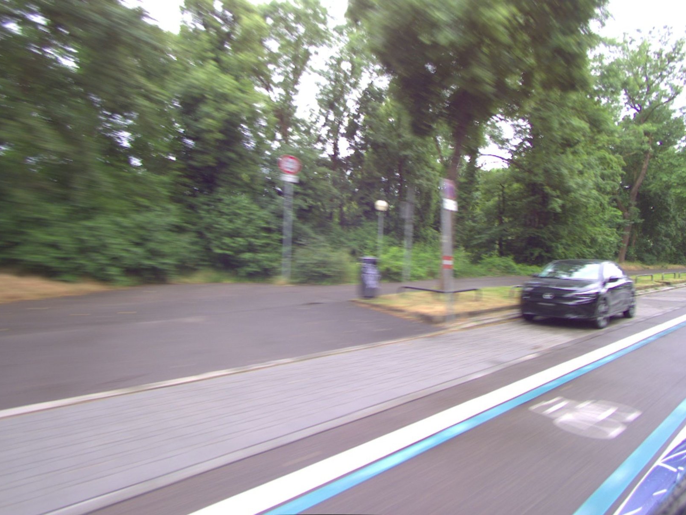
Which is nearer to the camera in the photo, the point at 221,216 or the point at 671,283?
the point at 221,216

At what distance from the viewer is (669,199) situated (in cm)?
4208

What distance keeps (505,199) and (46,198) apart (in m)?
29.6

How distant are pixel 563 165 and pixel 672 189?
2892cm

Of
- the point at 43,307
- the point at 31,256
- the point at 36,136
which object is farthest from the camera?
the point at 31,256

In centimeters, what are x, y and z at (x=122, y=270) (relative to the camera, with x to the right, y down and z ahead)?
(-695, 38, 1321)

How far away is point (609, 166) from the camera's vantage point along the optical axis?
31.1 metres

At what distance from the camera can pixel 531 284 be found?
31.9 ft

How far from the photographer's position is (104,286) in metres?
11.7

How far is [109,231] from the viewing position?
40.6 ft

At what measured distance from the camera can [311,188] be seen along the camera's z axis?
22.6 meters

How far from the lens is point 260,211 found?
19.3 meters

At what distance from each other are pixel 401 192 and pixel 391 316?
78.5 ft

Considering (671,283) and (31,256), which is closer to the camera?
(31,256)

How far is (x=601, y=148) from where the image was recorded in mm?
31555

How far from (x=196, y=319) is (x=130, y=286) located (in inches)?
238

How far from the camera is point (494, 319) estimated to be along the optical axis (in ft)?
32.3

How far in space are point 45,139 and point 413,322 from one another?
9307mm

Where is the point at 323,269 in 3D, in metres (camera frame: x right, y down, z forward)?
(-0.65, 0.39, 14.23)

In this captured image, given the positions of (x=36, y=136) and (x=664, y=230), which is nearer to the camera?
(x=36, y=136)

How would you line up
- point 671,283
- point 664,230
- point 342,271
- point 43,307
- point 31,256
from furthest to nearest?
point 664,230 > point 671,283 > point 342,271 > point 31,256 > point 43,307

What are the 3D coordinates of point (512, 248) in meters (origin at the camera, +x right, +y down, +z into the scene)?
(12.17, -0.65, 31.10)

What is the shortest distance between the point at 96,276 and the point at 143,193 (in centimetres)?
433
